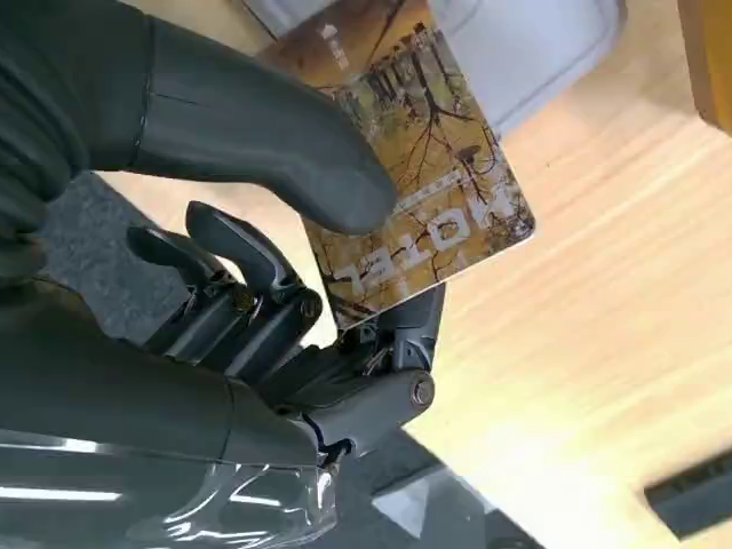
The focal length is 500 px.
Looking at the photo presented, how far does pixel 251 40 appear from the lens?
0.159 metres

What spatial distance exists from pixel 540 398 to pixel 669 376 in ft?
0.238

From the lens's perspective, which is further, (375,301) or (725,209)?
(725,209)

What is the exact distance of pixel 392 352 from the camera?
0.131m

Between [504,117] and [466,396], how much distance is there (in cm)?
15.3

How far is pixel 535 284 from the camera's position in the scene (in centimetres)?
22.2

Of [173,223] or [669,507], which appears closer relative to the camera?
[173,223]

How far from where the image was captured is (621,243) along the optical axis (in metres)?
0.211

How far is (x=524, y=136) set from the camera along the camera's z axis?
0.594 ft

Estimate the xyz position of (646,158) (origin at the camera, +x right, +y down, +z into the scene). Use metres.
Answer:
(0.110, -0.046, 0.189)

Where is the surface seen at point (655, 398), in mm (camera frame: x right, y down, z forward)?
(167, 71, 275)

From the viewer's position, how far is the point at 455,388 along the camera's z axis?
25.8cm

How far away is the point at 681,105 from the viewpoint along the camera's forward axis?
17.7 centimetres

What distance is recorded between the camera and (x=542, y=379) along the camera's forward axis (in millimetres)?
258

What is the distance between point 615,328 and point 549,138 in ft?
0.369

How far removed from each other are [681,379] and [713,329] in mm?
37

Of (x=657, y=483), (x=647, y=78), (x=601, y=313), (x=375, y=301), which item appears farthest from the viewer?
(x=657, y=483)
